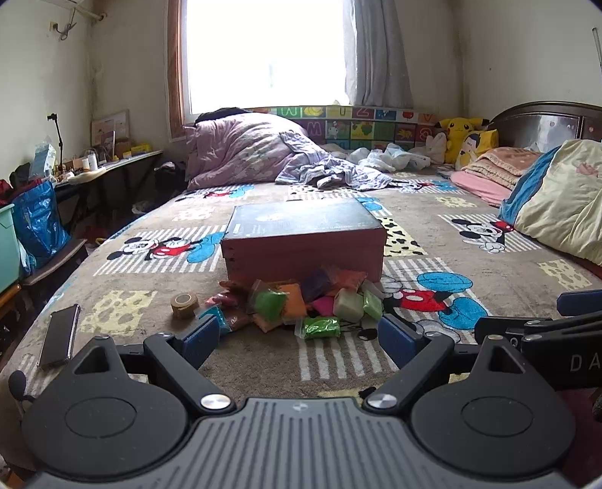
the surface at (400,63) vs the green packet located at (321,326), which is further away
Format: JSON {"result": "surface at (400,63)"}
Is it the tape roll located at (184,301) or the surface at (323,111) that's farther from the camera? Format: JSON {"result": "surface at (323,111)"}
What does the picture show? A gripper faces a bed with a cartoon-patterned cover, on which sit a large dark red box, a pile of small colourful packets and a roll of tape, with a bright window behind.
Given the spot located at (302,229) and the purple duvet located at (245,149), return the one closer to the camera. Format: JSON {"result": "spot located at (302,229)"}
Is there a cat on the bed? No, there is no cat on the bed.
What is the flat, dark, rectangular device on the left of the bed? Phone
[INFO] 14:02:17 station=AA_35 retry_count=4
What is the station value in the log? AA_35
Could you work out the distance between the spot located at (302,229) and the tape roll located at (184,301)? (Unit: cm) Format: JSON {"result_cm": 23.6}
